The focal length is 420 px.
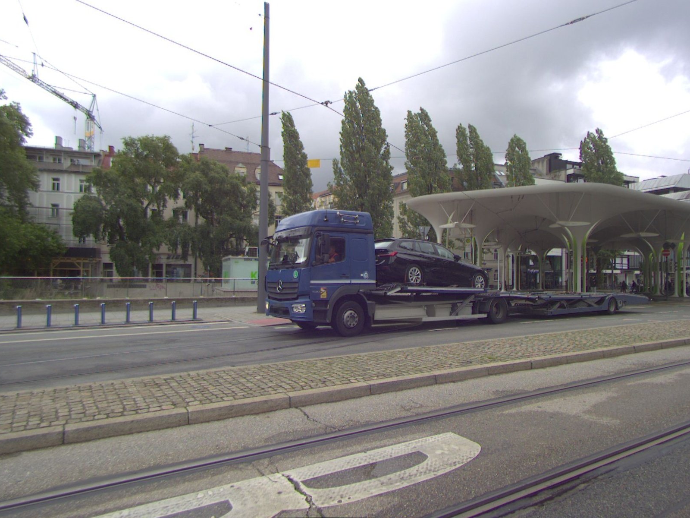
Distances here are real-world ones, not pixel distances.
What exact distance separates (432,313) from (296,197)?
1790 inches

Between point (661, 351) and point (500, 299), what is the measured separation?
6.15 m

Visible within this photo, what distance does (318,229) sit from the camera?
10.6 meters

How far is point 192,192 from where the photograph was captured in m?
54.0

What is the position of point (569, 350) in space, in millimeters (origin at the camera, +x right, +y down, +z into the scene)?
(3857, 1509, 7425)

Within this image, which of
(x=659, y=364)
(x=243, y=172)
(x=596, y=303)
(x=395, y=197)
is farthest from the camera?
(x=395, y=197)

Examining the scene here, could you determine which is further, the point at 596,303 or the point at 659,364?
the point at 596,303

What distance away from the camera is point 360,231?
10.8 meters

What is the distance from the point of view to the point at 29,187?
5481cm

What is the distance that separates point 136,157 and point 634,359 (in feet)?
166

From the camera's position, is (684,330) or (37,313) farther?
(37,313)

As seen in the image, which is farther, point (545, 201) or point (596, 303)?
point (545, 201)

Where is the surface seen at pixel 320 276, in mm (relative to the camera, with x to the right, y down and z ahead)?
(-597, 410, 10306)

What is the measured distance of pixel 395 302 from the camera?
11599mm

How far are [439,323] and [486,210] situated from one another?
87.7 ft

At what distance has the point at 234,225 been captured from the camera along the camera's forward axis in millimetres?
48251

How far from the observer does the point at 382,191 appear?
6007 centimetres

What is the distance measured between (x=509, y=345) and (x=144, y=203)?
1968 inches

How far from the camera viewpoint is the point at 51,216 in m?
55.6

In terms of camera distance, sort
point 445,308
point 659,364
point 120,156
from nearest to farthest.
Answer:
1. point 659,364
2. point 445,308
3. point 120,156

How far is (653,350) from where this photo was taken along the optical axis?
8.26 m

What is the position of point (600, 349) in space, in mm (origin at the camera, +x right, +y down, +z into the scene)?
(4679, 1596, 7957)

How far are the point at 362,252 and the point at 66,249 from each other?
55.7 meters
